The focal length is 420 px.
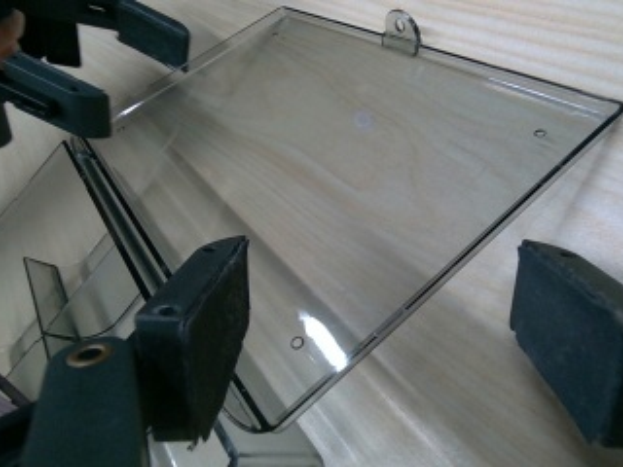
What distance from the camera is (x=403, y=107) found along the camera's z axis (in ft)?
0.520

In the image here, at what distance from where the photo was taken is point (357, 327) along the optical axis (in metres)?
0.132

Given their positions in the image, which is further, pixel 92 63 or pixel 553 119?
pixel 92 63

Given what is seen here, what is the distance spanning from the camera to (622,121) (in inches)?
4.43

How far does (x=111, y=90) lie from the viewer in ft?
1.058

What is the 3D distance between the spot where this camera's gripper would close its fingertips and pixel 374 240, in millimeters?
30

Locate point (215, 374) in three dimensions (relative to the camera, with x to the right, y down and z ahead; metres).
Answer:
(-0.017, 0.025, 0.077)

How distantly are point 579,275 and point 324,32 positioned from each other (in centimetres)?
17.6

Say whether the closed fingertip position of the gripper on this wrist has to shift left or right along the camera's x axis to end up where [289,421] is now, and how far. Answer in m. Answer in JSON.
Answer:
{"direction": "left", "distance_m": 0.023}

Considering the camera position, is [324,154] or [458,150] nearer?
[458,150]

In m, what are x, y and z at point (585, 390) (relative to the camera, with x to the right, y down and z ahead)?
(0.047, 0.027, 0.069)

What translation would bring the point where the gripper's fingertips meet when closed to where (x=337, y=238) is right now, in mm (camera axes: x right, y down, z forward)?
(-7, -5, 39)

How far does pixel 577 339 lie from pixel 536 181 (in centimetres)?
6.1

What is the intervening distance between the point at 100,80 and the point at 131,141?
0.111 metres

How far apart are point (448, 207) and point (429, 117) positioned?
0.039 metres

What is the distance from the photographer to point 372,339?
0.127 m

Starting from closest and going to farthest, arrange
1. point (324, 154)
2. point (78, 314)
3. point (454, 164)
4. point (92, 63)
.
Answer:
1. point (454, 164)
2. point (324, 154)
3. point (78, 314)
4. point (92, 63)

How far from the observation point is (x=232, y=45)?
251 mm

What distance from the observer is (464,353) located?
0.111 meters

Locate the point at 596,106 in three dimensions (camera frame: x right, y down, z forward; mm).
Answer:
(84, -37, 118)

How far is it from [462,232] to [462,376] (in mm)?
42

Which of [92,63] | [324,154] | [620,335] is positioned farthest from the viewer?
[92,63]

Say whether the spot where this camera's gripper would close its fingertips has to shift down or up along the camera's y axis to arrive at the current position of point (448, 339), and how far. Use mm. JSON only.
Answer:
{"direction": "down", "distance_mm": 23}

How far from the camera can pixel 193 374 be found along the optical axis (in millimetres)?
67

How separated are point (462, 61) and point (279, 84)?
9.2 centimetres

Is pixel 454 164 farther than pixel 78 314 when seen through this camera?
No

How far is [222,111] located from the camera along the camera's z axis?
22.6cm
